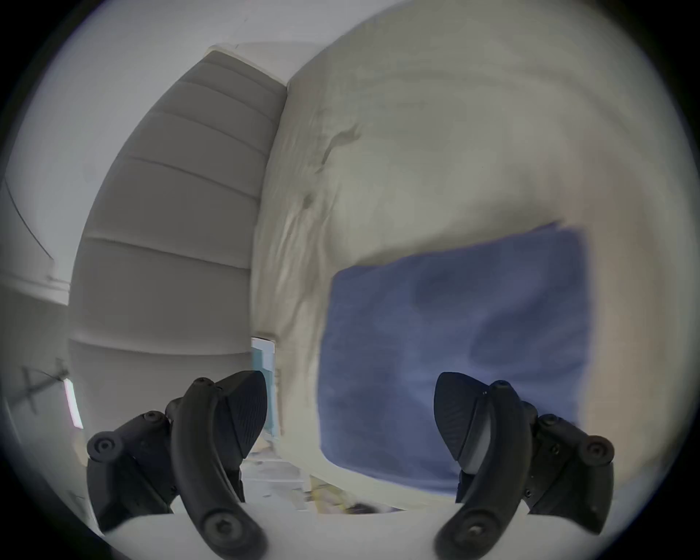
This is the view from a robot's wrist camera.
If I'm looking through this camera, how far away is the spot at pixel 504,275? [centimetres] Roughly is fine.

12 centimetres from the camera.

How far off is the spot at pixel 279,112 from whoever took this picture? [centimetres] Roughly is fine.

Roughly 50 centimetres from the viewpoint.

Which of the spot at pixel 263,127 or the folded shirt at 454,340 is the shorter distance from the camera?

Should be the folded shirt at 454,340.

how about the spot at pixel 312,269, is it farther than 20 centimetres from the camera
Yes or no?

Yes.

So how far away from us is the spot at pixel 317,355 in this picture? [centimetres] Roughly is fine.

Its depth is about 23 centimetres.

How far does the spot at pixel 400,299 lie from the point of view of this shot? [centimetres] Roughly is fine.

About 17 centimetres from the camera.

